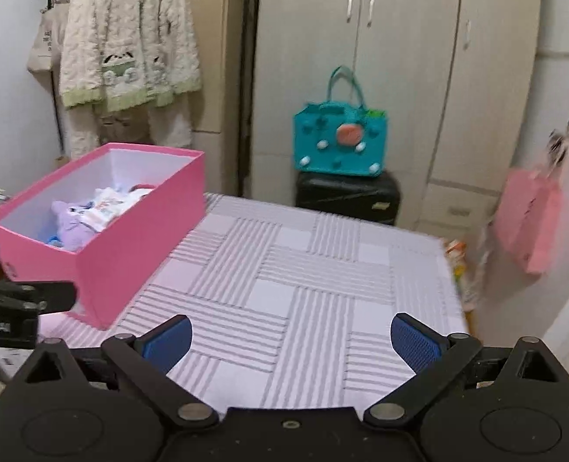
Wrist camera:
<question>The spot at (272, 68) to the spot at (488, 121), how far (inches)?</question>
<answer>32.7 inches.</answer>
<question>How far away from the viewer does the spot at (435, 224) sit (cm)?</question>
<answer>128.0 centimeters.</answer>
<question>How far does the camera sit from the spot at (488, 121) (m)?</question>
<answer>1.013 meters.</answer>
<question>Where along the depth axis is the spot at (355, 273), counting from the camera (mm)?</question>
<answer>440 millimeters.</answer>
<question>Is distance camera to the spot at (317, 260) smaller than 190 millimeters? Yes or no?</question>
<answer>No.</answer>
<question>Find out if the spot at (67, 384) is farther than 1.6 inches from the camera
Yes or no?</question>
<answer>Yes.</answer>
